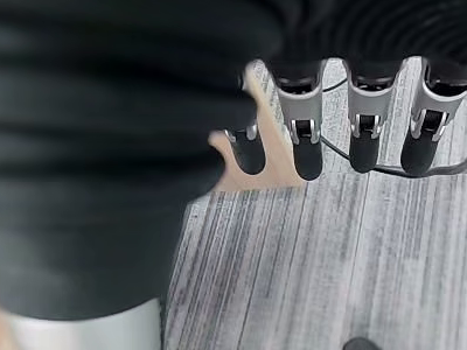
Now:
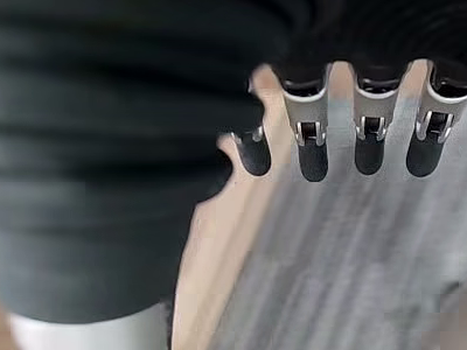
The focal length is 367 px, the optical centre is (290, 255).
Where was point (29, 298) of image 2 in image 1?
on the gripper
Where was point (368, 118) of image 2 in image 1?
on the gripper
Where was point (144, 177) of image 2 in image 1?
on the gripper
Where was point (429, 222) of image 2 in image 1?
[246, 317]
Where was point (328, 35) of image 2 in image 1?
on the gripper
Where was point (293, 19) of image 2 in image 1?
on the gripper
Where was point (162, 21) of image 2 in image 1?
on the gripper
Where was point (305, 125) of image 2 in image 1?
on the gripper
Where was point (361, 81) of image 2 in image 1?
on the gripper
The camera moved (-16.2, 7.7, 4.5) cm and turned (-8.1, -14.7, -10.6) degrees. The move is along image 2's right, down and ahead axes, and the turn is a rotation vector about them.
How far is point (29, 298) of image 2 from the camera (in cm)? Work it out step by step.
Same point in image 1: it moves with the camera, so can't triangulate
Depth: about 5.2 cm
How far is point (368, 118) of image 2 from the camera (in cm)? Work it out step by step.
Same point in image 1: it moves with the camera, so can't triangulate
Depth: about 15.3 cm
